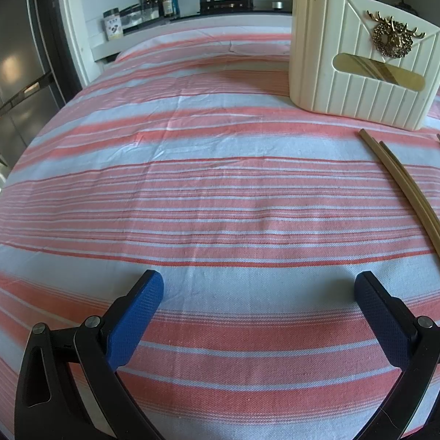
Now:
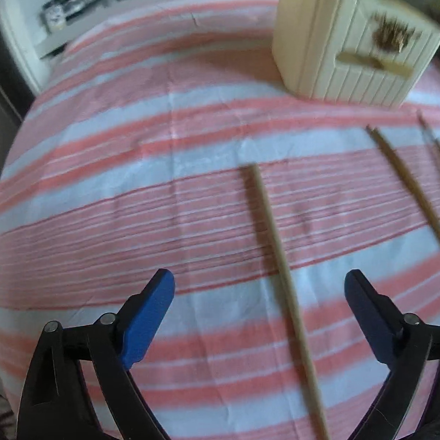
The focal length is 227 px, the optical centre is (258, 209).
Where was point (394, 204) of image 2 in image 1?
[389, 220]
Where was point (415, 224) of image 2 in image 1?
[415, 249]
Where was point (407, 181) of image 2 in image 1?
[414, 199]
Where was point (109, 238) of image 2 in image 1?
[82, 200]
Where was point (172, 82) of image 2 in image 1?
[186, 88]
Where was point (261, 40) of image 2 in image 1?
[282, 63]
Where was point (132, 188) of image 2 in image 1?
[117, 164]
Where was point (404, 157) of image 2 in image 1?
[414, 175]
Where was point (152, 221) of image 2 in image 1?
[119, 192]
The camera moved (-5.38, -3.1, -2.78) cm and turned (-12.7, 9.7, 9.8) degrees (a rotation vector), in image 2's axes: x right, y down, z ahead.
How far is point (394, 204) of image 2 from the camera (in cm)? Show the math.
Same point in image 1: (389, 220)
Lens distortion: too large to triangulate
Estimated depth ≈ 16.8 cm
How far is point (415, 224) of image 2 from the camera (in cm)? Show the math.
Same point in image 1: (415, 249)
Lens distortion: too large to triangulate
Estimated depth ≈ 16.2 cm
